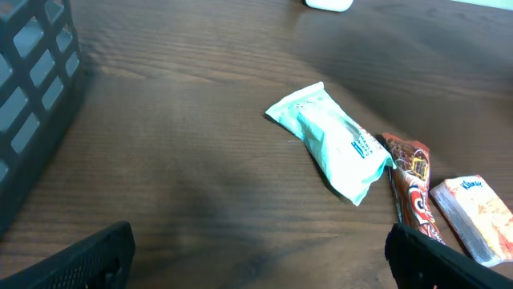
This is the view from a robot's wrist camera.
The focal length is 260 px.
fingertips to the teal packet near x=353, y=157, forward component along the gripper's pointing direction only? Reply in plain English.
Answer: 130 millimetres or so.
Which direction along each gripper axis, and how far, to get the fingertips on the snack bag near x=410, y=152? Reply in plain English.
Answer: You'd move 151 millimetres to the right, 46 millimetres down and 155 millimetres forward.
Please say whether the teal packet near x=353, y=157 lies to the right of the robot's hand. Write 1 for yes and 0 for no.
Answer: 1
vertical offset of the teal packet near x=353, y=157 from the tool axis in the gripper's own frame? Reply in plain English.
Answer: Go 39 millimetres down.
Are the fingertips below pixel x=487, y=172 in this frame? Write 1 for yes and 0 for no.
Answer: 1.
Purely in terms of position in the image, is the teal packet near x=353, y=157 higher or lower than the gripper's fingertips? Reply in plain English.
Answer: In the image, the teal packet near x=353, y=157 appears higher than the gripper's fingertips.
